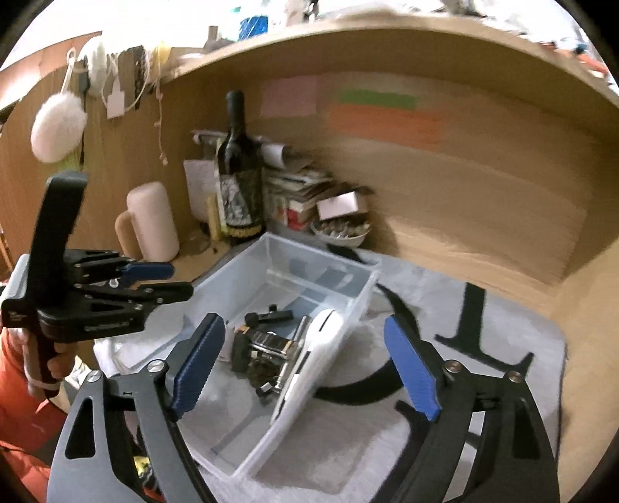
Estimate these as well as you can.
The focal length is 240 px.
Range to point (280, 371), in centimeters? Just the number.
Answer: 22.6
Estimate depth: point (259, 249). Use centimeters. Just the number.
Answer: 32.6
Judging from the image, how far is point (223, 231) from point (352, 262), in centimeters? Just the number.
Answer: 30.4
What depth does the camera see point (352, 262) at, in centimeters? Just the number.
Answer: 28.3
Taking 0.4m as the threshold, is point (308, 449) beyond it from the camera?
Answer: nope
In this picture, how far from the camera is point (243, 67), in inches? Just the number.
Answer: 11.8
